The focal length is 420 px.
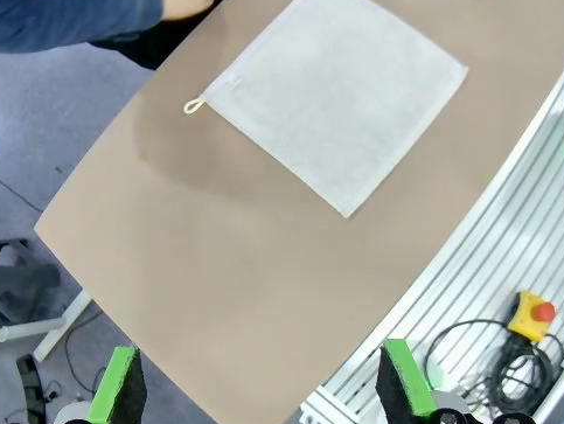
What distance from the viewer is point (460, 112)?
68.6 cm

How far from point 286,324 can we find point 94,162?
46.6 centimetres

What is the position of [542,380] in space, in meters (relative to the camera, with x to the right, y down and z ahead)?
(0.555, 0.343, 0.727)

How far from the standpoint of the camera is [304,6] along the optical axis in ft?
2.442

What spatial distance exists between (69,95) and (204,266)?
1.551 meters

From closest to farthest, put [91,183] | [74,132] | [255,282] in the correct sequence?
1. [255,282]
2. [91,183]
3. [74,132]

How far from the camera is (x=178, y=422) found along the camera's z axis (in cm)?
154.5

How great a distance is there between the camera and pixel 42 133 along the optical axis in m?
1.790

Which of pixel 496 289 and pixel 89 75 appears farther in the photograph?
pixel 89 75

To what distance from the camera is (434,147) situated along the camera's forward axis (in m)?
0.683

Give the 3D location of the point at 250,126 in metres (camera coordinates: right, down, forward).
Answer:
(-0.054, -0.148, 0.723)

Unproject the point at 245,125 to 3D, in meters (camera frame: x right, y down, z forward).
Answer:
(-0.062, -0.150, 0.724)

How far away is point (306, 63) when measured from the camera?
72.7 cm

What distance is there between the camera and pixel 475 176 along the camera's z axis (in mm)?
668

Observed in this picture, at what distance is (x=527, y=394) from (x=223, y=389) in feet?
2.040

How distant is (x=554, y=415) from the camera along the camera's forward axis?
0.658 m

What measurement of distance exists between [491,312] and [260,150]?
0.549m

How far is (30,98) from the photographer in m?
1.831

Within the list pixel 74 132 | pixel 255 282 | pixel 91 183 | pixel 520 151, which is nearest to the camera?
pixel 255 282

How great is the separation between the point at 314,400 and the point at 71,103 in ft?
5.602

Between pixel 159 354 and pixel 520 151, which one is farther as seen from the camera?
pixel 520 151

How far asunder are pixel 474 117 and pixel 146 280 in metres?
0.643

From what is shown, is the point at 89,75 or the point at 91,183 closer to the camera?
the point at 91,183
